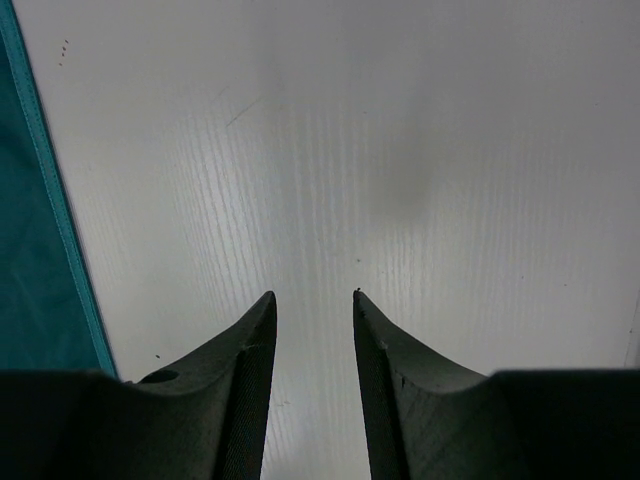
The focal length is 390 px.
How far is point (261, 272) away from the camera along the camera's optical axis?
22.7 cm

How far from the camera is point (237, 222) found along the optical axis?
21.8 cm

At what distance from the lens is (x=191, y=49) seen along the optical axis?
0.618ft

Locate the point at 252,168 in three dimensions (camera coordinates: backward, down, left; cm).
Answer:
(-20.5, -3.8, 3.4)

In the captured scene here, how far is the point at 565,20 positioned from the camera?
161 mm

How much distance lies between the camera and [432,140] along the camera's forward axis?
18.6 cm

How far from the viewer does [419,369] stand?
0.073 meters

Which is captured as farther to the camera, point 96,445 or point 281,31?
point 281,31

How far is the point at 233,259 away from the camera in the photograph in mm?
227

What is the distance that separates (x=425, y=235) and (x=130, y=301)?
0.187 m

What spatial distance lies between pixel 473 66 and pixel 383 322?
0.421 feet

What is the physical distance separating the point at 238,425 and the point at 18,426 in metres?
0.052

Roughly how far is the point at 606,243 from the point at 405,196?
0.101 meters

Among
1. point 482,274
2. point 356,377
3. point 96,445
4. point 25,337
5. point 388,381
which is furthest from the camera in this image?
point 25,337

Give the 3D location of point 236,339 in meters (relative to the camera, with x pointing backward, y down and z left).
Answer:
(-0.096, 0.024, 0.020)

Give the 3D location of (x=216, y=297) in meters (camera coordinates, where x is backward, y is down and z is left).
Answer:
(-0.238, 0.034, 0.062)

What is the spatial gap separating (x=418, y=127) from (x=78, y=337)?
0.258 meters

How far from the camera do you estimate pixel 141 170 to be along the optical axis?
0.215 m

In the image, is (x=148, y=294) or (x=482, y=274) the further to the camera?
(x=148, y=294)

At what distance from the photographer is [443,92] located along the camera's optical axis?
0.584 ft

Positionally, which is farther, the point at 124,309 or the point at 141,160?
the point at 124,309

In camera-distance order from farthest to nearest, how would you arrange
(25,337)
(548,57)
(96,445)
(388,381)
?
(25,337) > (548,57) > (388,381) > (96,445)

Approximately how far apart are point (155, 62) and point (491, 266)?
0.657 feet
